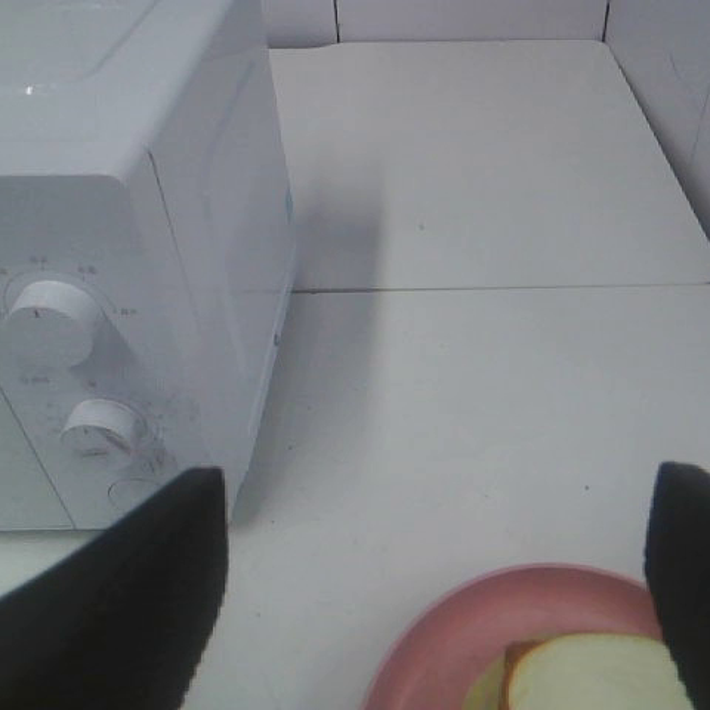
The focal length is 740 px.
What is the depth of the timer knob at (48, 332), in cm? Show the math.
Real size ≈ 4.0 cm
Edge pixels: (36, 361), (70, 284)
Size in the image = √((70 - 36)² + (361 - 284)²) = 84 px
Distance from the camera = focal length · real size / size in the image = 740 · 4.0 / 84 = 35.2 cm
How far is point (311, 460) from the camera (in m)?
0.51
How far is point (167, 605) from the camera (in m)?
0.10
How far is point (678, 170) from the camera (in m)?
0.82
